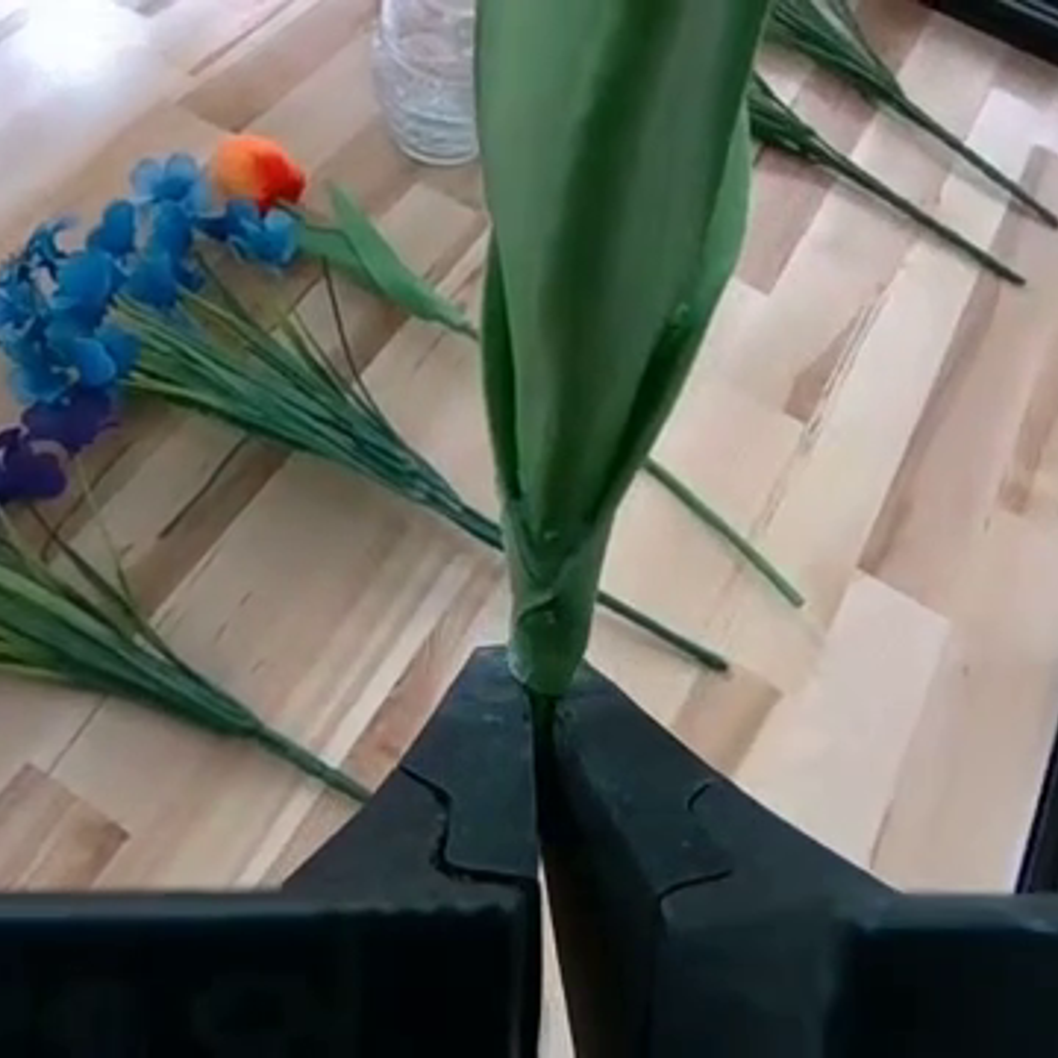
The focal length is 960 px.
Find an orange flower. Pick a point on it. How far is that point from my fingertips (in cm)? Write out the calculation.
Where the fingertips would meet: at (540, 703), depth ≈ 11.0 cm
Orange flower: at (254, 171), depth ≈ 42.4 cm
Forward = object depth − fingertip depth = 42.4 − 11.0 = 31.4 cm
Right of the fingertips ≈ -9.9 cm
Down from the fingertips ≈ -18.2 cm
Total distance = √(forward² + right² + down²) = √(31.4² + (-9.9)² + (-18.2)²) = 37.6 cm
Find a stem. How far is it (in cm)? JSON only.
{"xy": [771, 574], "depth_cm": 38.7}
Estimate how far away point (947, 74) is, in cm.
57.4
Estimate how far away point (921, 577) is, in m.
0.398
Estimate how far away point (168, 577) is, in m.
0.356
